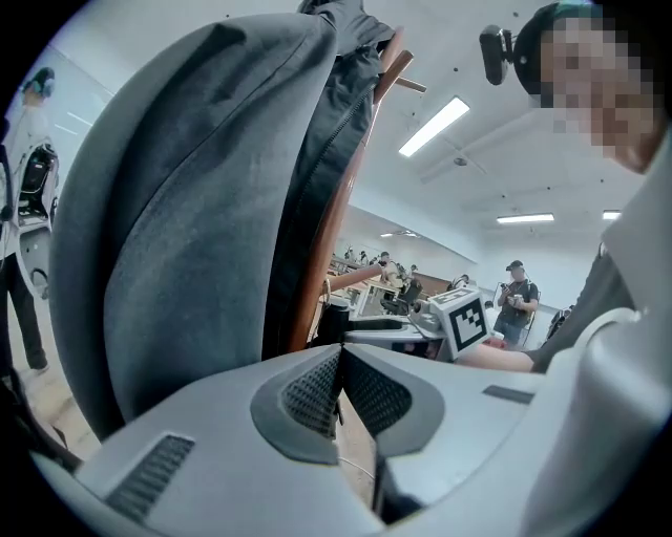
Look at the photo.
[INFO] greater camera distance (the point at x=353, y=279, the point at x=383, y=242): The point at x=383, y=242.
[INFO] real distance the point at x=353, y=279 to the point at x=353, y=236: 13 ft.
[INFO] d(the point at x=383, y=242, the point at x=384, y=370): 14 ft.
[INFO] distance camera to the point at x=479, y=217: 11 ft.
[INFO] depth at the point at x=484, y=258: 12 ft.
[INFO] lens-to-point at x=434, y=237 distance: 12 ft.
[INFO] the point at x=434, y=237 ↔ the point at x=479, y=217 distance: 5 ft.
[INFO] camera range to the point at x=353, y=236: 13 ft.
